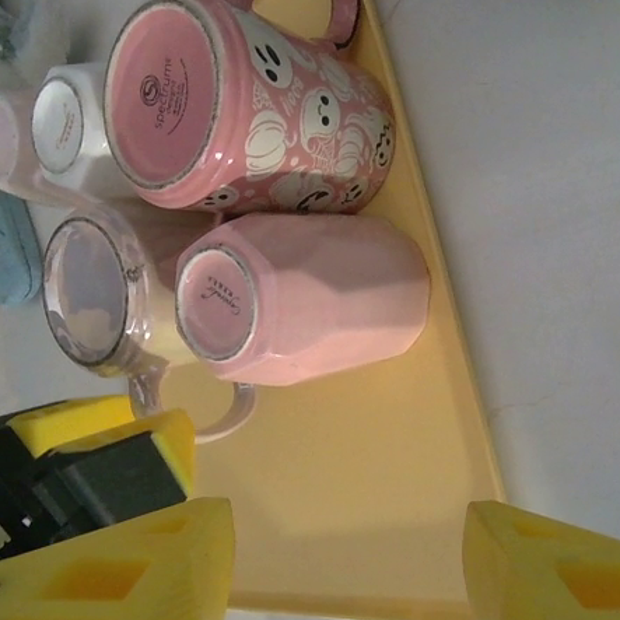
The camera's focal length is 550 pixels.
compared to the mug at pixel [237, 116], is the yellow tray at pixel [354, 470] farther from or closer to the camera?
farther
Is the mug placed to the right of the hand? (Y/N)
N
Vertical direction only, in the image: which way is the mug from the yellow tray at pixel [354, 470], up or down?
up
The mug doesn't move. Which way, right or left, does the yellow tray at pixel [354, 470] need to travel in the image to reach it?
left
